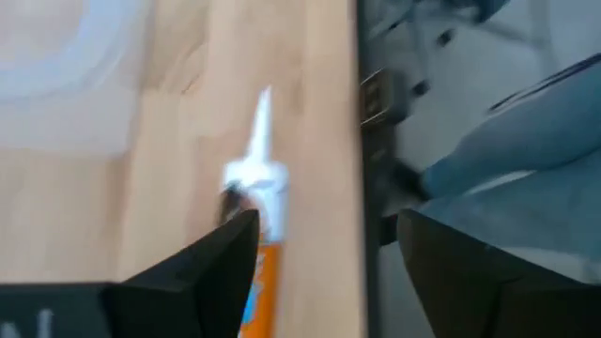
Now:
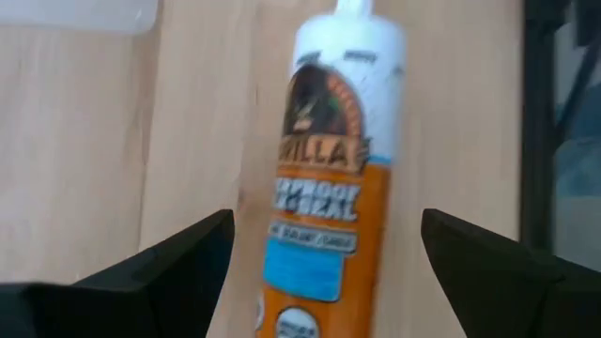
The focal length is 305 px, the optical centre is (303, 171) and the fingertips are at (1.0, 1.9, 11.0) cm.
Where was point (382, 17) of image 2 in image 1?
[276, 160]
